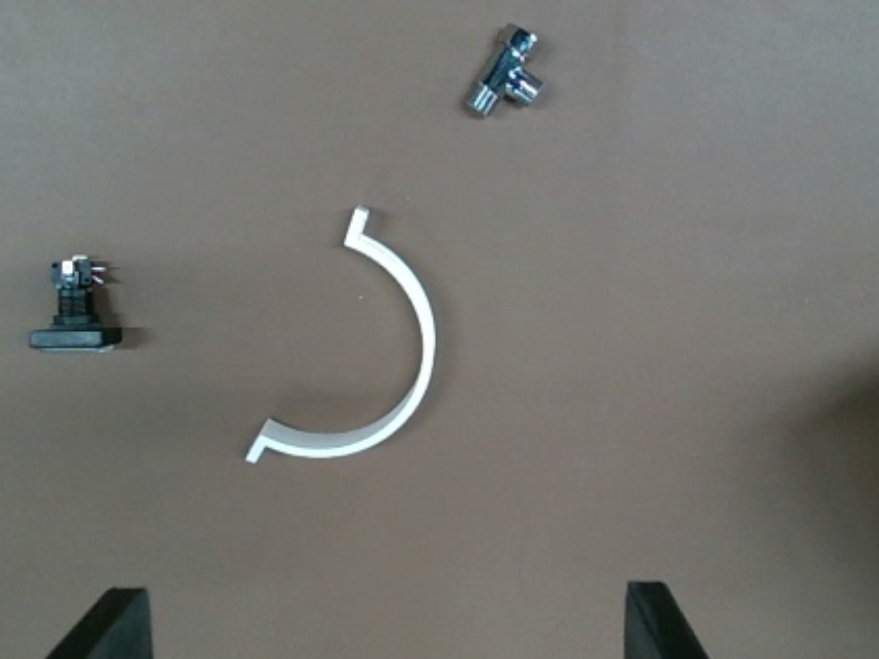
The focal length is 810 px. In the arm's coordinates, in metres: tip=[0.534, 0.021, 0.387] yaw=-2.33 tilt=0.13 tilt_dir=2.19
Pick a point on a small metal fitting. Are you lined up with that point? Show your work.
Small metal fitting: at (504, 77)
Spot straight below the gripper: (443, 265)
Offset right in the image ≈ 0.042 m
Offset up in the image ≈ 0.123 m
Image right, in the arm's axes = (cos(yaw), sin(yaw)) = (cos(-2.33), sin(-2.33)) = (-0.688, -0.725)
Image up, in the arm's axes = (-sin(yaw), cos(yaw)) = (0.725, -0.688)
Move = offset right × image right + offset up × image up = 0.042 × (-0.688, -0.725) + 0.123 × (0.725, -0.688) = (0.060, -0.115) m
Goal = tip + move = (0.534, 0.021) + (0.060, -0.115) = (0.594, -0.094) m
Distance to move = √(0.060² + (-0.115)²) = 0.130 m
Lined up (within 0.02 m)? 0.130 ≥ 0.02, so no
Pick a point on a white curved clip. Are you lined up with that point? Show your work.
White curved clip: at (278, 436)
Spot straight below the gripper: (443, 265)
Offset right in the image ≈ -0.118 m
Offset up in the image ≈ -0.117 m
Image right, in the arm's axes = (cos(yaw), sin(yaw)) = (cos(-2.33), sin(-2.33)) = (-0.688, -0.725)
Image up, in the arm's axes = (-sin(yaw), cos(yaw)) = (0.725, -0.688)
Move = offset right × image right + offset up × image up = -0.118 × (-0.688, -0.725) + (-0.117) × (0.725, -0.688) = (-0.004, 0.166) m
Goal = tip + move = (0.534, 0.021) + (-0.004, 0.166) = (0.530, 0.187) m
Distance to move = √((-0.004)² + 0.166²) = 0.166 m
Lined up (within 0.02 m)? 0.166 ≥ 0.02, so no
